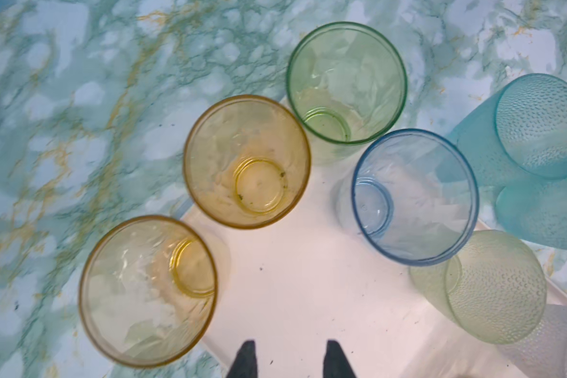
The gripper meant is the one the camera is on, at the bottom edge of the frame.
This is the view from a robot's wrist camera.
The lateral offset of the tall blue tumbler @ (494, 136) from the gripper fingertips is 16 cm right.
In this image, the depth of the tall blue tumbler @ (494, 136) is roughly 25 cm.
